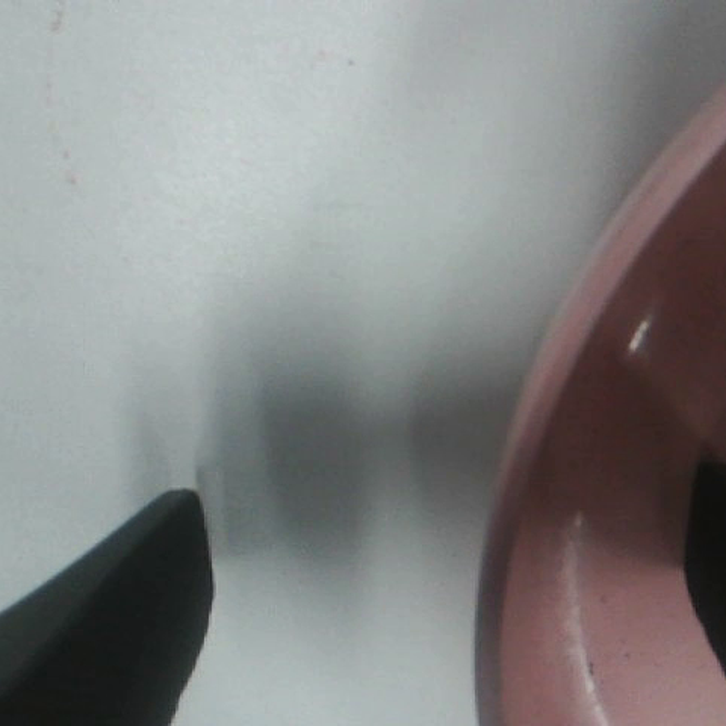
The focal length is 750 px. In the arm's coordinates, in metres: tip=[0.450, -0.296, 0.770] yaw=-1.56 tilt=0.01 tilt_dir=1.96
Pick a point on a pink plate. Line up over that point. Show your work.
Pink plate: pixel (557, 439)
Spot straight below the gripper: (463, 549)
Gap right in the picture ≈ 0.013 m
Gap up in the picture ≈ 0.022 m
Picture right, in the arm's axes = (cos(yaw), sin(yaw)) = (cos(-1.56), sin(-1.56)) = (0.011, -1.000)
Picture up, in the arm's axes = (-sin(yaw), cos(yaw)) = (1.000, 0.011)
Move = gap right × picture right + gap up × picture up = 0.013 × (0.011, -1.000) + 0.022 × (1.000, 0.011) = (0.022, -0.013) m
Target = tip + move = (0.450, -0.296) + (0.022, -0.013) = (0.472, -0.309) m
Distance to move = √(0.022² + (-0.013)²) = 0.026 m
Already lined up (within 0.02 m)? 0.026 ≥ 0.02, so no
